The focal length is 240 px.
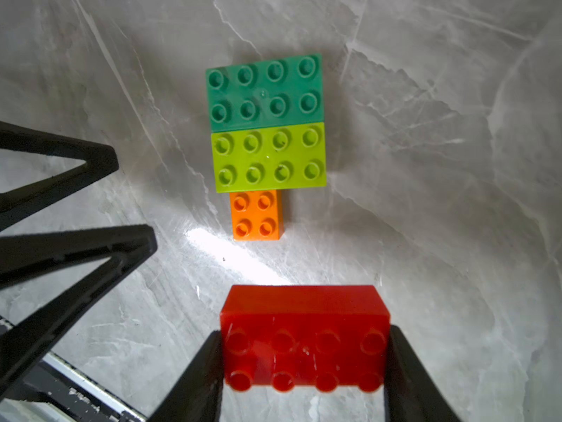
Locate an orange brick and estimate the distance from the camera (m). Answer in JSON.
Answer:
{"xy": [257, 215], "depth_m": 0.156}

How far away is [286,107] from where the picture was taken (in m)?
0.123

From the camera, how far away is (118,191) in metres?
0.194

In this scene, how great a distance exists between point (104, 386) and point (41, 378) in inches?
2.61

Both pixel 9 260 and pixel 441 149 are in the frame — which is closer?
pixel 9 260

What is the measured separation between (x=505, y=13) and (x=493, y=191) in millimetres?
98

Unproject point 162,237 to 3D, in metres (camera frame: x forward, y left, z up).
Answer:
(0.193, 0.095, -0.020)

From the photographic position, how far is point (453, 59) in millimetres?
143

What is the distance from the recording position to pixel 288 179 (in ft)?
0.425

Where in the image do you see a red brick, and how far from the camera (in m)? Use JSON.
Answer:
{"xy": [304, 336], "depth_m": 0.086}

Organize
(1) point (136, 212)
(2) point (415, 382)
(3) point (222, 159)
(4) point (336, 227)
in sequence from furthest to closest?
1. (1) point (136, 212)
2. (4) point (336, 227)
3. (3) point (222, 159)
4. (2) point (415, 382)

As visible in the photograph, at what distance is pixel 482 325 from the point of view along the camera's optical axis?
160 mm

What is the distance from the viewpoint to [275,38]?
15.9 centimetres

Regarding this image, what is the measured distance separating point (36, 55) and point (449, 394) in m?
0.396

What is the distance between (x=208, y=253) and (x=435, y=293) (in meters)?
0.168

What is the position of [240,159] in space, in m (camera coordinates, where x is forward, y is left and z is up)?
(0.134, 0.023, 0.027)

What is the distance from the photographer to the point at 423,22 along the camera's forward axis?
143 millimetres

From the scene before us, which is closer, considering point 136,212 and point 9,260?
point 9,260

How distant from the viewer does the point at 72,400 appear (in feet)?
0.755
